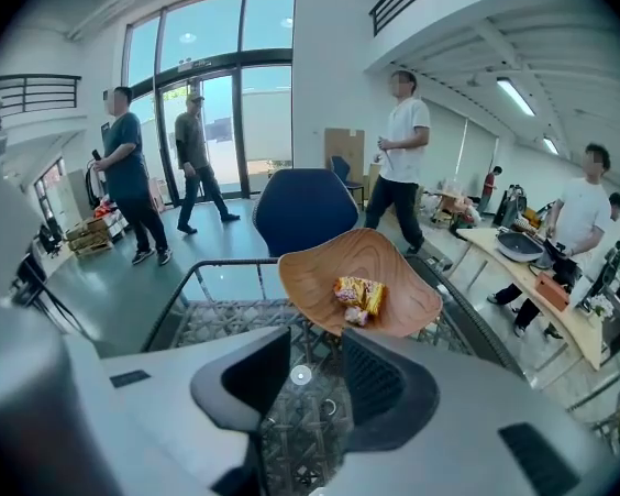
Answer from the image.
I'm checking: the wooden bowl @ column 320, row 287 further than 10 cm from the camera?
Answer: yes
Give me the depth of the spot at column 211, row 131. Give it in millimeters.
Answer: 2494 mm
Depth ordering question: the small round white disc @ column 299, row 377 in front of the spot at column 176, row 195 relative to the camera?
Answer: yes
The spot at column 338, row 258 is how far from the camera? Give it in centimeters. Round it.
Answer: 35 cm
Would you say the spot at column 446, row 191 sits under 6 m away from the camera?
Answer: yes
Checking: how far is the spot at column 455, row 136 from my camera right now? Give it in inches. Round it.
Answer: 105 in
